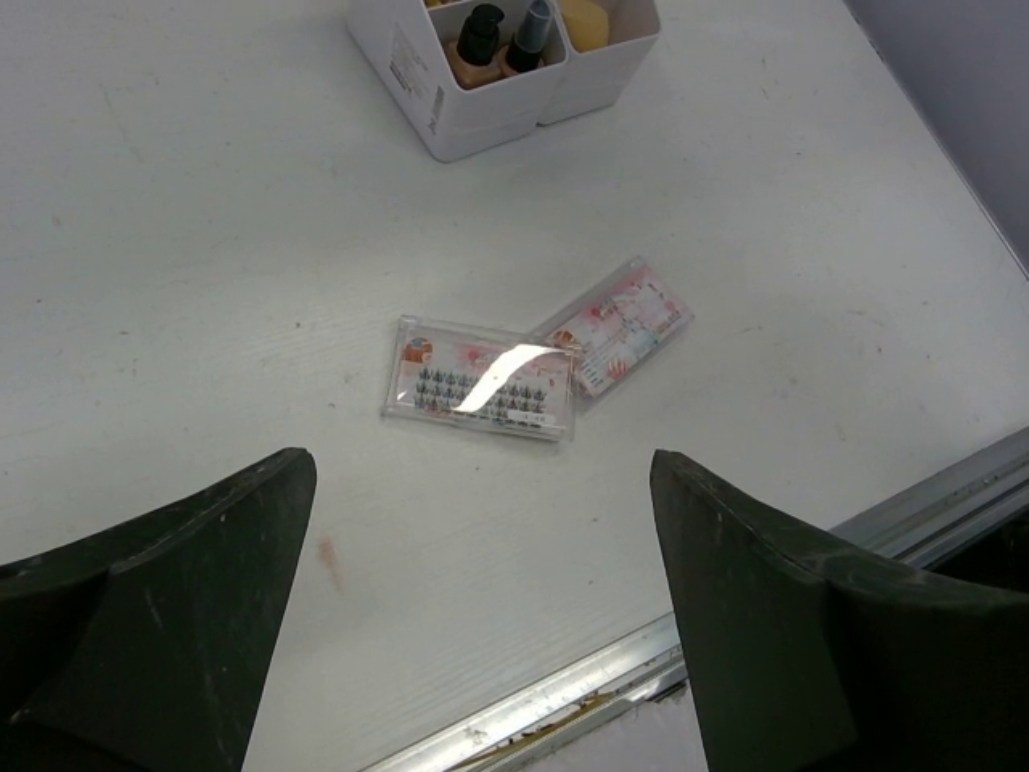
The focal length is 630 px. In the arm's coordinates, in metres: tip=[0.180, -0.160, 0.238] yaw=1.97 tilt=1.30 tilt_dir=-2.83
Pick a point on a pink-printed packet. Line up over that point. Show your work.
Pink-printed packet: pixel (627, 317)
Spot straight below the gripper: (369, 574)
Offset right in the picture ~ 0.158 m
Offset up in the picture ~ 0.176 m
Picture right, in the arm's axes = (cos(yaw), sin(yaw)) = (cos(1.97), sin(1.97)) = (-0.389, 0.921)
Picture up, in the arm's axes = (-sin(yaw), cos(yaw)) = (-0.921, -0.389)
Move = offset right * picture right + offset up * picture up = 0.158 * (-0.389, 0.921) + 0.176 * (-0.921, -0.389) = (-0.224, 0.077) m
New position = tip + move = (0.180, -0.160) + (-0.224, 0.077) = (-0.044, -0.083) m
Length of the move = sqrt((-0.224)**2 + 0.077**2) = 0.237 m
Lined up before moving (within 0.02 m)? 0.237 >= 0.02, so no
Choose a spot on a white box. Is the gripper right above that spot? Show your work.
White box: pixel (402, 36)
Spot straight below the gripper: (369, 574)
Offset right in the picture ~ -0.017 m, after correcting for the viewing angle (in raw pixels, the point is right of the landing spot)
Offset up in the picture ~ 0.331 m
Picture right, in the arm's axes = (cos(yaw), sin(yaw)) = (cos(1.97), sin(1.97)) = (-0.389, 0.921)
Picture up, in the arm's axes = (-sin(yaw), cos(yaw)) = (-0.921, -0.389)
Move = offset right * picture right + offset up * picture up = -0.017 * (-0.389, 0.921) + 0.331 * (-0.921, -0.389) = (-0.298, -0.144) m
New position = tip + move = (0.180, -0.160) + (-0.298, -0.144) = (-0.118, -0.304) m
Length of the move = sqrt((-0.298)**2 + (-0.144)**2) = 0.331 m
Lined up (within 0.02 m)? 0.331 >= 0.02, so no
